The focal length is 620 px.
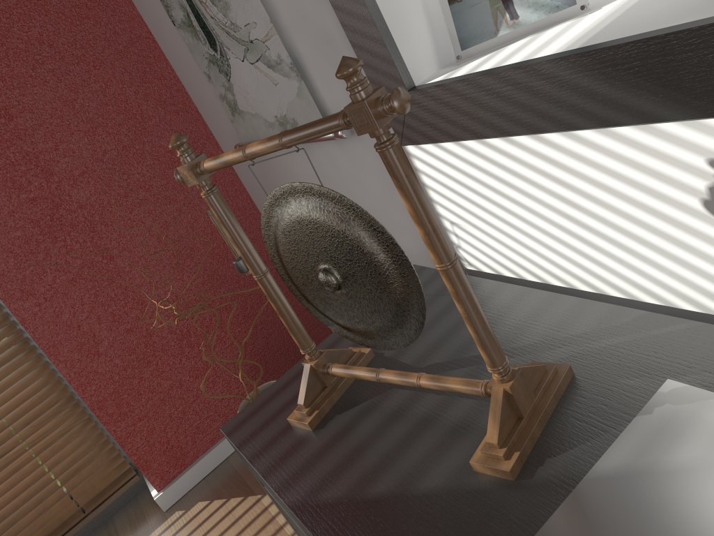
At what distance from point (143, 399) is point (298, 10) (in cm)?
143

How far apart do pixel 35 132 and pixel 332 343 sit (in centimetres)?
122

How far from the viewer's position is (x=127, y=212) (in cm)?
199

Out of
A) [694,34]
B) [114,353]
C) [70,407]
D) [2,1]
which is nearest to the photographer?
[694,34]

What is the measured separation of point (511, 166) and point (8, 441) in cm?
192

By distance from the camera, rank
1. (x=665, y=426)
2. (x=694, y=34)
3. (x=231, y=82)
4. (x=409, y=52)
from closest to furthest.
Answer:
(x=694, y=34)
(x=665, y=426)
(x=409, y=52)
(x=231, y=82)

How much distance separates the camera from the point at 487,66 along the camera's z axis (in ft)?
2.98

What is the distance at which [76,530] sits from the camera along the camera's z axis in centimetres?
217

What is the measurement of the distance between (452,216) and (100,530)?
1.84 metres

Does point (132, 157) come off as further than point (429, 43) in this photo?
Yes

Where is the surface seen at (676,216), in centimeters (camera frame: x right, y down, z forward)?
(41, -7, 79)

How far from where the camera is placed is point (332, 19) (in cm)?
112

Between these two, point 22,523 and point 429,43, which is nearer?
point 429,43

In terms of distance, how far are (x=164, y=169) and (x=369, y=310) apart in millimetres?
1410

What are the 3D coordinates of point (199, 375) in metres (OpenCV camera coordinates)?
(-0.55, 0.38, 2.17)

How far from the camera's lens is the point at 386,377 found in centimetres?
93

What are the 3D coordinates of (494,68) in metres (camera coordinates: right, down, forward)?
(0.19, -0.28, 0.88)

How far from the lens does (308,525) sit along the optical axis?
2.74ft

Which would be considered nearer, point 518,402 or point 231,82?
point 518,402

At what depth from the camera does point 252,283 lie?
2.23 metres

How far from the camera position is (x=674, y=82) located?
0.66 metres

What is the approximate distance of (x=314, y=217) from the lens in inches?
31.0

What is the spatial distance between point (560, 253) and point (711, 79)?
434 millimetres
